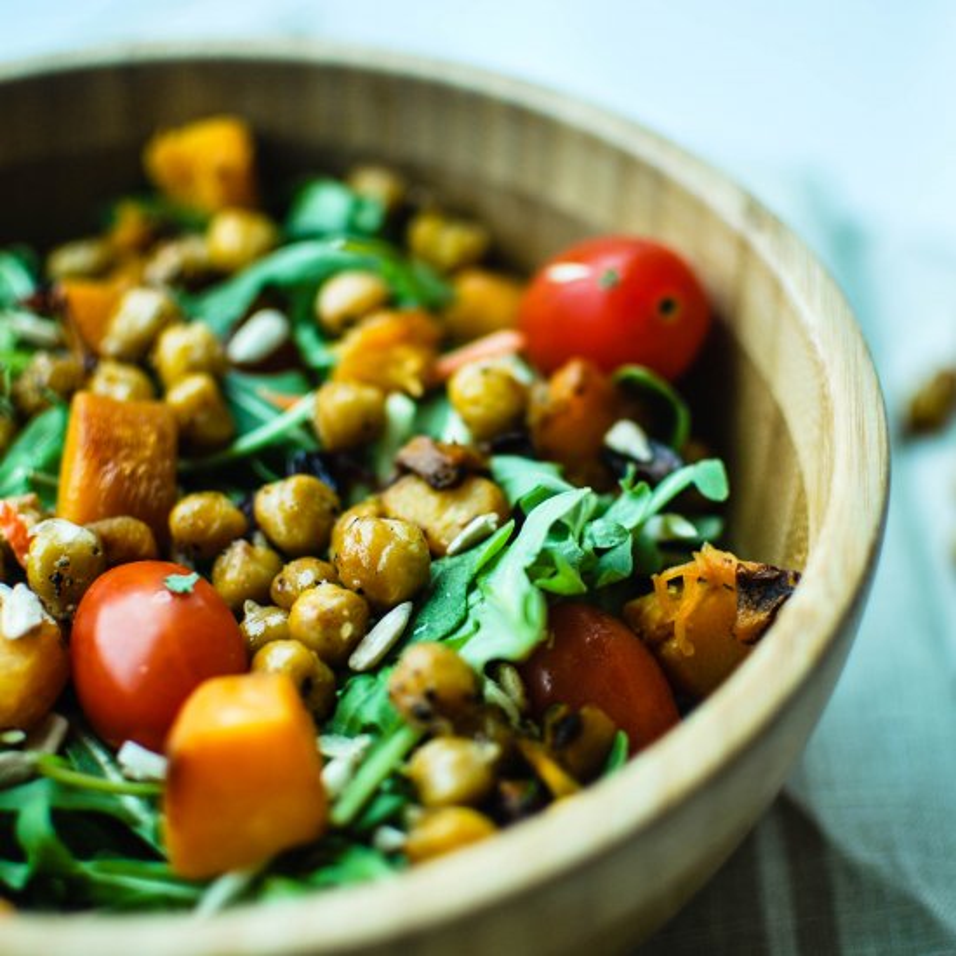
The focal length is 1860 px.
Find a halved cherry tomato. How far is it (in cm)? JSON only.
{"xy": [616, 308], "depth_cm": 25.1}
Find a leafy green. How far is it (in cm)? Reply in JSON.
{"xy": [313, 273], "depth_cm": 27.2}
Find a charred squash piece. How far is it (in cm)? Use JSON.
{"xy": [708, 616], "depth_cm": 21.6}
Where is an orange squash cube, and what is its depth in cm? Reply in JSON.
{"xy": [242, 776], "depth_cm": 18.9}
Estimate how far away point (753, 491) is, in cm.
24.2
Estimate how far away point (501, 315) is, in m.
0.277
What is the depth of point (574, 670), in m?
0.213
